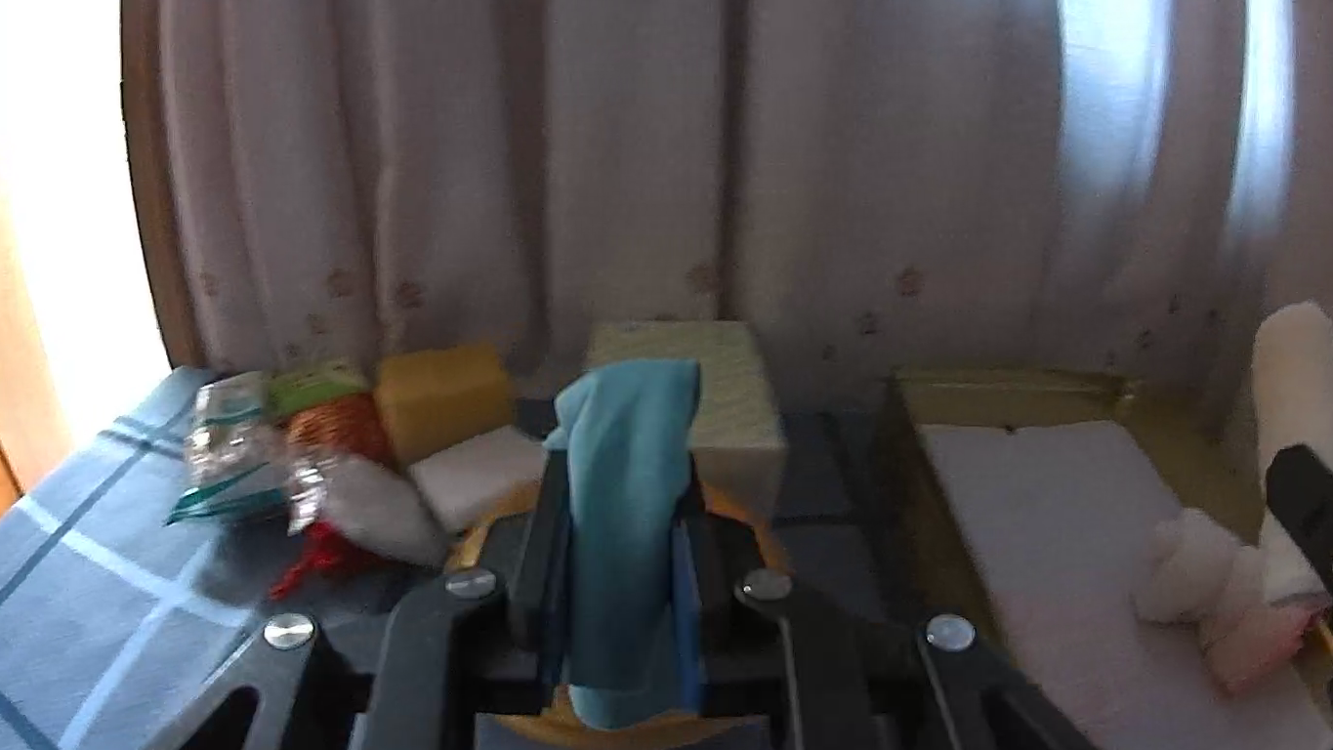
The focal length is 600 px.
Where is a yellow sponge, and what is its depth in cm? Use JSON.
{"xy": [437, 399], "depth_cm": 26.8}
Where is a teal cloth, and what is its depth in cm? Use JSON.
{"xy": [627, 417], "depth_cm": 10.6}
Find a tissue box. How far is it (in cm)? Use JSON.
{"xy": [735, 435], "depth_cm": 24.0}
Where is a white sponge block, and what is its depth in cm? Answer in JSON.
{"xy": [476, 474], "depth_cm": 24.3}
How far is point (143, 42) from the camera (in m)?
0.323
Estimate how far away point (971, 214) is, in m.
0.296
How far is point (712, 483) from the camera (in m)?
0.240
